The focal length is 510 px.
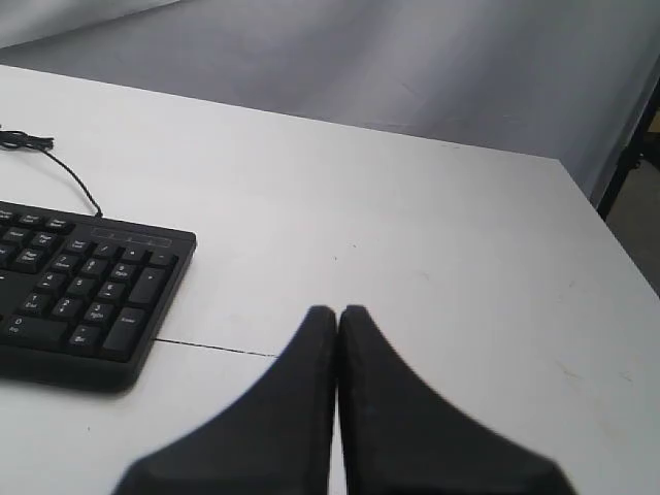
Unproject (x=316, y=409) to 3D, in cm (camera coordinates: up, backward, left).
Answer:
(-2.6, -7.1, 0.2)

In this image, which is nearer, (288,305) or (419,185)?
(288,305)

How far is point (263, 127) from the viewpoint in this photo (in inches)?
25.03

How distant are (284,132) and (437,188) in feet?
0.66

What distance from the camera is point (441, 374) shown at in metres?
0.35

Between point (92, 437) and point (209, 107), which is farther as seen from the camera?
point (209, 107)

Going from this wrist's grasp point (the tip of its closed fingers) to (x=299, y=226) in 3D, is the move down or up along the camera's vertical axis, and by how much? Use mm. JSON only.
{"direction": "up", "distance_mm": 34}

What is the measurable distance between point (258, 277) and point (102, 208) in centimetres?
15.7

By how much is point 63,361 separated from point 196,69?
0.74m

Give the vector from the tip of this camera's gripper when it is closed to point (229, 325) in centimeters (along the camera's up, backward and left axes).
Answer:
(-3.6, -23.7, 7.1)

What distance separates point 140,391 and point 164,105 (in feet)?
1.41

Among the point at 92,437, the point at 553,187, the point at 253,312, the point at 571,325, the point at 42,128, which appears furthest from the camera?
the point at 553,187

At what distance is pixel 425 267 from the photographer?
17.70 inches

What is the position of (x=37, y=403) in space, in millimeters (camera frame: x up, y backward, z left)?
(-98, -285, 162)

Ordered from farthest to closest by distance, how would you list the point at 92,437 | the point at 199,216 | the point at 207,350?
the point at 199,216, the point at 207,350, the point at 92,437

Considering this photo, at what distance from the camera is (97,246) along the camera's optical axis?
0.37 metres

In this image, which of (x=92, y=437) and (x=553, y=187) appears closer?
(x=92, y=437)

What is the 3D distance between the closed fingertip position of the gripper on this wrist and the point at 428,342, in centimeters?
26.9

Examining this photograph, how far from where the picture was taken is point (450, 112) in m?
0.94

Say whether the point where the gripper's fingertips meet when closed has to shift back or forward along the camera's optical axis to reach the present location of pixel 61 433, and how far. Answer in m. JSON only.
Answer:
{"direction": "forward", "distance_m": 0.154}

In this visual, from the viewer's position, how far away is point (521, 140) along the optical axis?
0.96 m

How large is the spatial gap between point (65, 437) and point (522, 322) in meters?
0.33

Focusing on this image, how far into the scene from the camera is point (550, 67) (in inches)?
34.64

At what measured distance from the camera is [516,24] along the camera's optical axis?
0.85 metres

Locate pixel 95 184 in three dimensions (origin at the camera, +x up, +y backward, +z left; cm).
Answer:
(3.9, -47.4, 21.6)

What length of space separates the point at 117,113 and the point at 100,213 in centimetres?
21.8

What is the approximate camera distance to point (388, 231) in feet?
1.60
